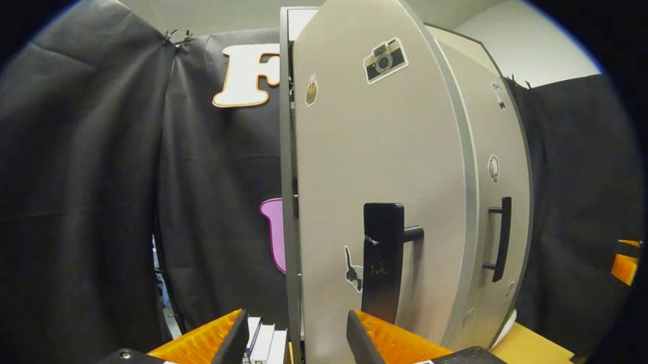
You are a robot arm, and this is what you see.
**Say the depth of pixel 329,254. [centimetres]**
Approximately 25.8 cm.

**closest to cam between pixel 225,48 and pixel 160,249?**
Pixel 160,249.

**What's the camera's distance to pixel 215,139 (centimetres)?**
Approximately 66.5 cm.

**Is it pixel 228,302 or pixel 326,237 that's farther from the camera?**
Pixel 228,302.

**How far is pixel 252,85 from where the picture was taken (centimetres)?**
Approximately 66.9 cm.

